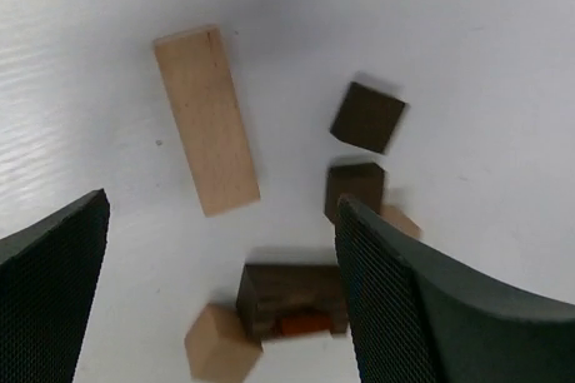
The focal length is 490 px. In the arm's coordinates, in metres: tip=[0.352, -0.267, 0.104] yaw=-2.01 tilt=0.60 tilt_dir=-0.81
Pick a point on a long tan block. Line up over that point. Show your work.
Long tan block: pixel (206, 120)
Going straight down, the gripper lands at: (183, 122)
Error right in the picture ≈ 0.011 m
Error up in the picture ≈ 0.000 m
Picture right, in the arm's axes = (cos(yaw), sin(yaw)) = (cos(-2.01), sin(-2.01)) = (-0.425, -0.905)
Picture up, in the arm's axes = (-sin(yaw), cos(yaw)) = (0.905, -0.425)
Move = error right · picture right + error up · picture up = 0.011 · (-0.425, -0.905) + 0.000 · (0.905, -0.425) = (-0.005, -0.010) m
Goal = tip + move = (0.352, -0.267) + (-0.005, -0.010) = (0.347, -0.277) m
Length of the move = √((-0.005)² + (-0.010)²) = 0.011 m
Lined up before the move (within 0.02 m)? 0.011 < 0.02, so yes
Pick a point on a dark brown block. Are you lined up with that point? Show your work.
Dark brown block: pixel (293, 298)
Going straight down, the gripper lands at: (183, 122)
Error right in the picture ≈ 0.054 m
Error up in the picture ≈ -0.096 m
Picture right, in the arm's axes = (cos(yaw), sin(yaw)) = (cos(-2.01), sin(-2.01)) = (-0.425, -0.905)
Picture up, in the arm's axes = (-sin(yaw), cos(yaw)) = (0.905, -0.425)
Move = error right · picture right + error up · picture up = 0.054 · (-0.425, -0.905) + (-0.096) · (0.905, -0.425) = (-0.110, -0.008) m
Goal = tip + move = (0.352, -0.267) + (-0.110, -0.008) = (0.242, -0.275) m
Length of the move = √((-0.110)² + (-0.008)²) = 0.110 m
Lined up (within 0.02 m)? 0.110 ≥ 0.02, so no
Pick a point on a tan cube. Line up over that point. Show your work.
Tan cube: pixel (220, 344)
Going straight down, the gripper lands at: (183, 122)
Error right in the picture ≈ 0.015 m
Error up in the picture ≈ -0.120 m
Picture right, in the arm's axes = (cos(yaw), sin(yaw)) = (cos(-2.01), sin(-2.01)) = (-0.425, -0.905)
Picture up, in the arm's axes = (-sin(yaw), cos(yaw)) = (0.905, -0.425)
Move = error right · picture right + error up · picture up = 0.015 · (-0.425, -0.905) + (-0.120) · (0.905, -0.425) = (-0.115, 0.037) m
Goal = tip + move = (0.352, -0.267) + (-0.115, 0.037) = (0.237, -0.230) m
Length of the move = √((-0.115)² + 0.037²) = 0.121 m
Lined up before the move (within 0.02 m)? 0.121 ≥ 0.02, so no
